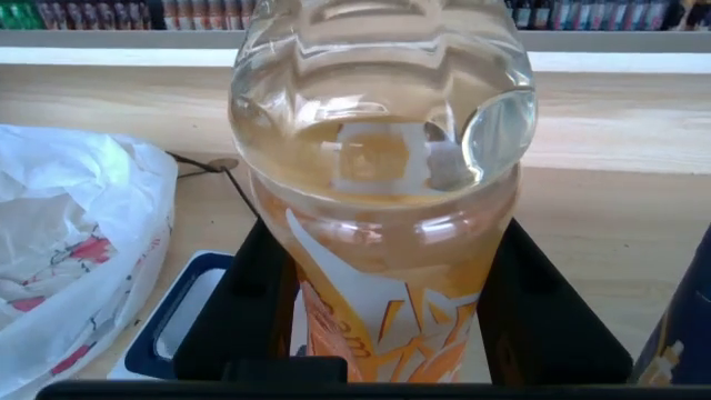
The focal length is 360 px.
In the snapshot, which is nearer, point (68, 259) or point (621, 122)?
point (68, 259)

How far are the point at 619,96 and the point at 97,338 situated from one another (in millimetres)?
592

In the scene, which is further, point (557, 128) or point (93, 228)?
point (557, 128)

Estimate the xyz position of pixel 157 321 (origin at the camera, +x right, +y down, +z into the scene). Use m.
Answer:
(-0.123, 0.076, 0.229)

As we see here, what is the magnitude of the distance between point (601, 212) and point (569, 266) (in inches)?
4.77

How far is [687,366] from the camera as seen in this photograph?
0.166 metres

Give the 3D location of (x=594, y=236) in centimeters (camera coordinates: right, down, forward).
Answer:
(26.5, 3.9, 39.7)

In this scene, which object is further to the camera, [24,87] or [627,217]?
[24,87]

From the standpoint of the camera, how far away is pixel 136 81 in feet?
1.682

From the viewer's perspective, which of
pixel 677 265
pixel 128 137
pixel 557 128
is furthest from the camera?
pixel 557 128

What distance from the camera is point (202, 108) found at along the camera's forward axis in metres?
0.527

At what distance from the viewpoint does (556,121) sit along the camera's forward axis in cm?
47.2

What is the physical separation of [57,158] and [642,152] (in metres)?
0.720

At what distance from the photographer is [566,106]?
0.457 metres

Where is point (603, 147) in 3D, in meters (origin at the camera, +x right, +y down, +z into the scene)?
(0.335, -0.071, 0.482)

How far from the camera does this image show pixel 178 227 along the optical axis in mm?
423

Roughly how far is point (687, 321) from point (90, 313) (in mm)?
373

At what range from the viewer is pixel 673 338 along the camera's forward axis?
0.173m

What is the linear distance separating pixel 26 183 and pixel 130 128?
0.178m

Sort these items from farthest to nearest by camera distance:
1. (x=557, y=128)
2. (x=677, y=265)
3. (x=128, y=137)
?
1. (x=557, y=128)
2. (x=128, y=137)
3. (x=677, y=265)

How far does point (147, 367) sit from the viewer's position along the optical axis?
8.14 inches

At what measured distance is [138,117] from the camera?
54.5 cm

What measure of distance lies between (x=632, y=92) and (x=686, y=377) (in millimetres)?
394
